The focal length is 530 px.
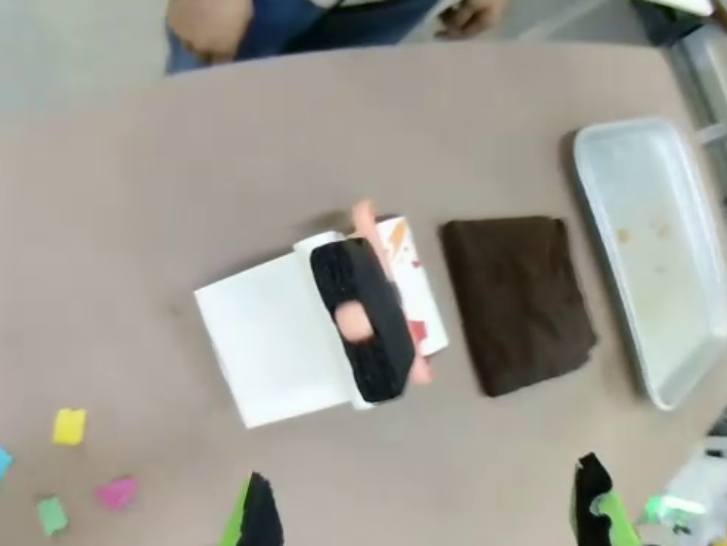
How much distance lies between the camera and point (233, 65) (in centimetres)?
40.1

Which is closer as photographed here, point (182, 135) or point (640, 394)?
point (182, 135)

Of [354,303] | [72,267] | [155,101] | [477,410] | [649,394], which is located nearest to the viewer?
[354,303]

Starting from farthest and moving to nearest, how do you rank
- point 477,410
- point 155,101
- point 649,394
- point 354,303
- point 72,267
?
point 649,394 → point 477,410 → point 155,101 → point 72,267 → point 354,303

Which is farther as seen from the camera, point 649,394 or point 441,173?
point 649,394

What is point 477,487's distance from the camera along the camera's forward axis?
44.5 cm

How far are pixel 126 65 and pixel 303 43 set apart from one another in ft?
2.785

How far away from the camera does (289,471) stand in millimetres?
367

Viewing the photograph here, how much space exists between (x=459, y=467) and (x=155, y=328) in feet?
0.913

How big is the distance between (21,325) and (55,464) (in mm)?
92

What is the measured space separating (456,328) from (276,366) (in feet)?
0.602

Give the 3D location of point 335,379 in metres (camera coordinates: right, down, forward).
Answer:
(-0.018, 0.067, 0.330)

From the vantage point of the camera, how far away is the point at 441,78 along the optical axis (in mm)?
509

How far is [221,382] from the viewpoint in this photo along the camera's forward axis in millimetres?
356

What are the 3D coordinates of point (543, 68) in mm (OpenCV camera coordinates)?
(219, -254, 603)

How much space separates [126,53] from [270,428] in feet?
3.869

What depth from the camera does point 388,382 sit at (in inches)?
9.78

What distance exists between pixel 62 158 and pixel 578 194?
0.528m

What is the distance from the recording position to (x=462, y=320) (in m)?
0.467

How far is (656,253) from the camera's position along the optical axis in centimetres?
65.6

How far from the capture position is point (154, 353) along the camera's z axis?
33.6 cm

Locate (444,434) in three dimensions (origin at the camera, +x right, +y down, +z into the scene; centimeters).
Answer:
(6.9, 13.7, 43.8)

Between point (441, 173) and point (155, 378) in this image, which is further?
point (441, 173)
